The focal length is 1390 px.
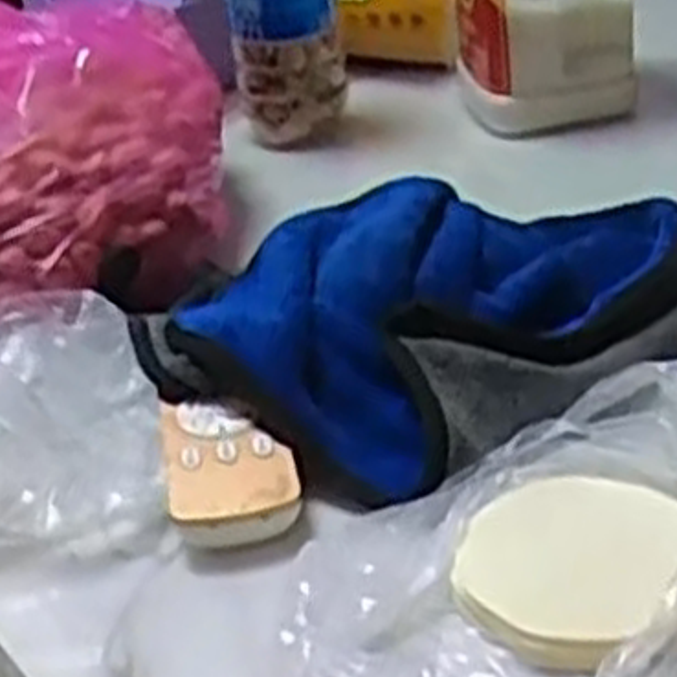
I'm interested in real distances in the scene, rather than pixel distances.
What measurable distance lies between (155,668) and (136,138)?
26.9 centimetres

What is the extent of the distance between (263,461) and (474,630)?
0.105 metres

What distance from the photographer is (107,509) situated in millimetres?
506

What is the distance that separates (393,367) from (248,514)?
0.281 ft

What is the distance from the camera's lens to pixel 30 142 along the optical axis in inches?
23.15

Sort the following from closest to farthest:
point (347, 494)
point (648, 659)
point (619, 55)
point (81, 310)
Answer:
1. point (648, 659)
2. point (347, 494)
3. point (81, 310)
4. point (619, 55)

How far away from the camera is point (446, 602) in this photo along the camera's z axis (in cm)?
44.8

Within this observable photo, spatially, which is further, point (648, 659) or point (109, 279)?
point (109, 279)

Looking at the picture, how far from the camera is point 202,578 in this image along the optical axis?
47.6 cm

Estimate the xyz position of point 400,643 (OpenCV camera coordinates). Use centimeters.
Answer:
(2.0, 9.5, 43.7)

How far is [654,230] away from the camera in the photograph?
60.1 cm

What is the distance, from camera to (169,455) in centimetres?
50.2

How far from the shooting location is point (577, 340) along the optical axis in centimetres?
53.7

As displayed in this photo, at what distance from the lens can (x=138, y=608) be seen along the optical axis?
0.469m

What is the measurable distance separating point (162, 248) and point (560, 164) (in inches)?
10.15

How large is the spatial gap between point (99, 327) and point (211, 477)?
96 mm

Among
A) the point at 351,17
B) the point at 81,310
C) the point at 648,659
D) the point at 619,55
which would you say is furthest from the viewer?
the point at 351,17

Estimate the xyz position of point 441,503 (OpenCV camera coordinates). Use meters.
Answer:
(0.035, 0.056, 0.471)

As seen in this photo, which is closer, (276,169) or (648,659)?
(648,659)

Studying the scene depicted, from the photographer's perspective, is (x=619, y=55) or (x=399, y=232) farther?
(x=619, y=55)

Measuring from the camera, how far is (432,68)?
33.28 inches

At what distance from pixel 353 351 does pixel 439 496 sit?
3.11 inches

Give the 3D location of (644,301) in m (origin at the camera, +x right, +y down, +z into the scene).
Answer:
(0.123, -0.015, 0.557)
